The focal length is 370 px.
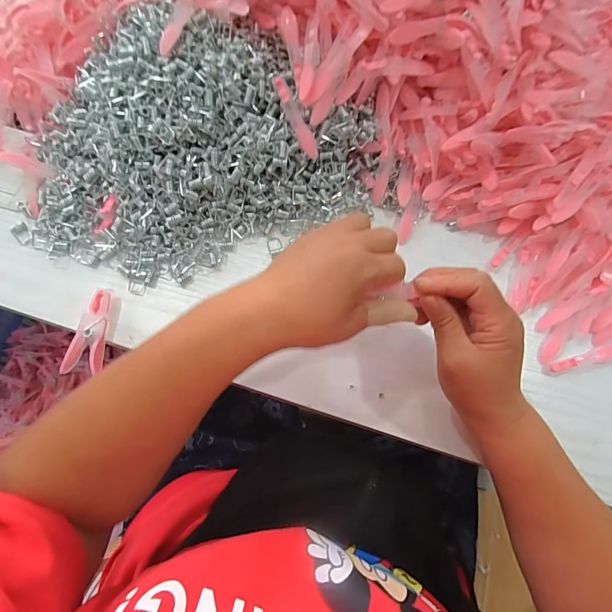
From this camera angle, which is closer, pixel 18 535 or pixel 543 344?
pixel 18 535

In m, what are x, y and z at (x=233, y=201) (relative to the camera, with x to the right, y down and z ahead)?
(-0.072, -0.104, 0.371)

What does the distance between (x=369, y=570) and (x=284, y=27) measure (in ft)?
1.462

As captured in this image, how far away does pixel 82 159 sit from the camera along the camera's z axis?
1.219 feet

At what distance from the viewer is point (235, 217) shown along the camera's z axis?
374mm

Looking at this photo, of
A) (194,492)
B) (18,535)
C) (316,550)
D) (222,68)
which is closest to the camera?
(18,535)

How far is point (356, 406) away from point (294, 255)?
152 millimetres

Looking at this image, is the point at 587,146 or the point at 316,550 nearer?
the point at 316,550

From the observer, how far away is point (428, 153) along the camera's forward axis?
37.7cm

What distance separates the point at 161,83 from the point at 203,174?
8.6cm

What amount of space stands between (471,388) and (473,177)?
0.756 ft

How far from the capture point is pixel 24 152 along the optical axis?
1.283 ft

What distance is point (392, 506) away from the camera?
0.321 meters

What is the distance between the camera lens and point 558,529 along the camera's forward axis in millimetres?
260

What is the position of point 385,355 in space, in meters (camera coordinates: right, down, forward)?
(0.072, 0.045, 0.343)

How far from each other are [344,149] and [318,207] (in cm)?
6.4

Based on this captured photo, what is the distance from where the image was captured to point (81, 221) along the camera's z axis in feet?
1.215

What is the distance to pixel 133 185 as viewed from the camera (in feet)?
1.162

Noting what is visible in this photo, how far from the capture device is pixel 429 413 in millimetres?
326

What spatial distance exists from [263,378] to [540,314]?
0.271 m

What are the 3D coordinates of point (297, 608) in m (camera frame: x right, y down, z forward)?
(-0.005, 0.169, 0.210)

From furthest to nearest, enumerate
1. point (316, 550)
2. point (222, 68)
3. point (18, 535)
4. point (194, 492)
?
point (194, 492) → point (222, 68) → point (316, 550) → point (18, 535)
